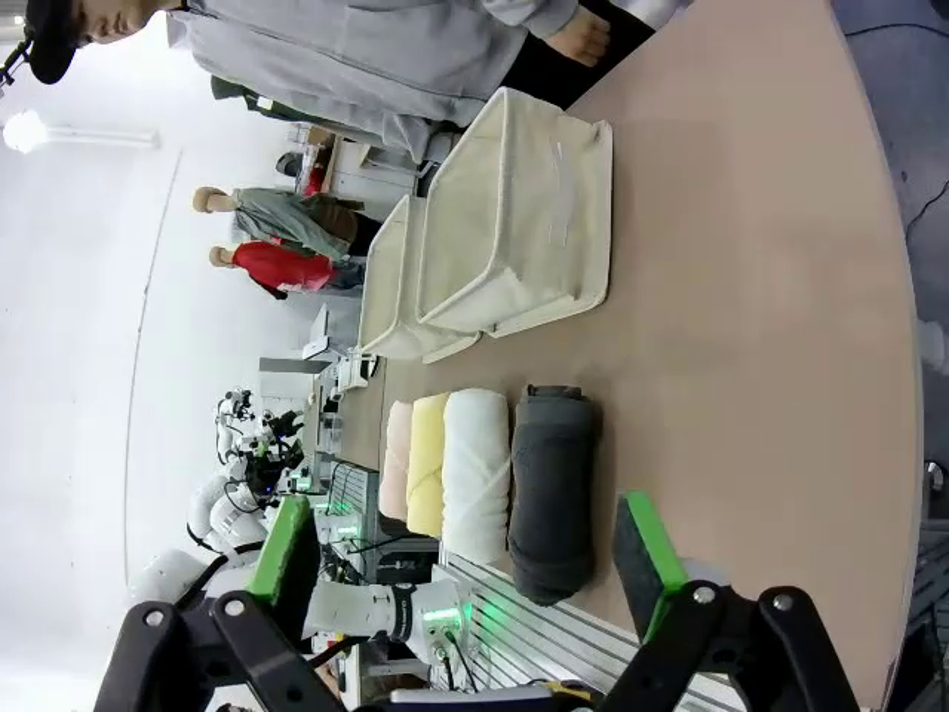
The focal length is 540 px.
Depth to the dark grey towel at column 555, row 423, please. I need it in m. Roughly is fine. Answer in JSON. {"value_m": 0.49}
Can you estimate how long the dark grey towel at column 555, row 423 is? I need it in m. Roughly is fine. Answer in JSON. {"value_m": 0.21}
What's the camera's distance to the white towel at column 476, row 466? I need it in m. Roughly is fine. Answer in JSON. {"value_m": 0.65}
